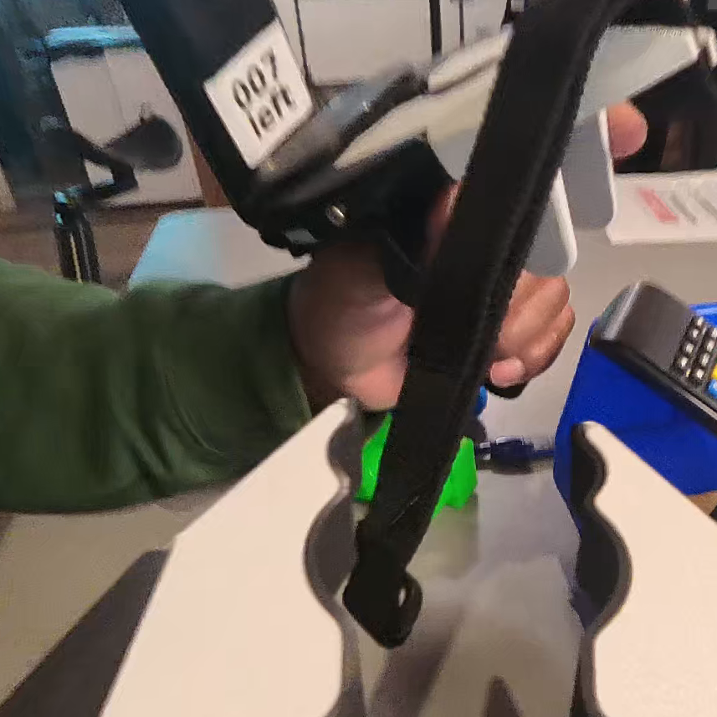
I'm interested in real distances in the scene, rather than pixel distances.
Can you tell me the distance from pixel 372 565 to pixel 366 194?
0.107 m

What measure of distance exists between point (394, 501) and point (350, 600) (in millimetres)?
24

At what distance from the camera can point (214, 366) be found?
1.041 ft

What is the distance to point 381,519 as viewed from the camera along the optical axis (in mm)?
140

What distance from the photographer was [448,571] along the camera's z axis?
0.285 meters

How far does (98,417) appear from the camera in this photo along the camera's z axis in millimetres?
335

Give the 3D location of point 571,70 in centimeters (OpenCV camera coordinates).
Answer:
(4.1, -5.3, 13.5)

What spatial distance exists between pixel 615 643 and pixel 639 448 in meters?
0.231

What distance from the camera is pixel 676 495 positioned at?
0.098 metres

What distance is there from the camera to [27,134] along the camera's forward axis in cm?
462.4

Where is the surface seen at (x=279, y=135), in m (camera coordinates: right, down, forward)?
(-0.026, -0.077, 0.273)

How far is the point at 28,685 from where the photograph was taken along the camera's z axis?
75 millimetres

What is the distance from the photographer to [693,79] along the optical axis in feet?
0.548

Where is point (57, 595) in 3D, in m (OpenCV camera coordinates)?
(-0.129, 0.106, 0.306)

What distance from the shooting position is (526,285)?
242 millimetres

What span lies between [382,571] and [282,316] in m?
0.179
